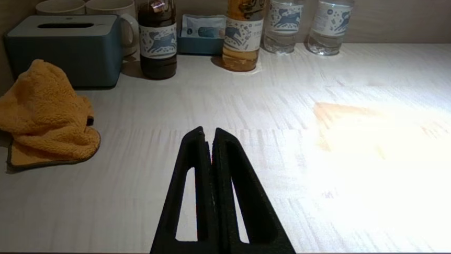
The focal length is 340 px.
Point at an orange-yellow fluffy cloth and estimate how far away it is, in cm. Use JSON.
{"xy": [41, 112], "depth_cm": 41.4}
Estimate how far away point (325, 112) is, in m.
0.51
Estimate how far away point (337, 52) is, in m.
0.68
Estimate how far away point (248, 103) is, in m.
0.53
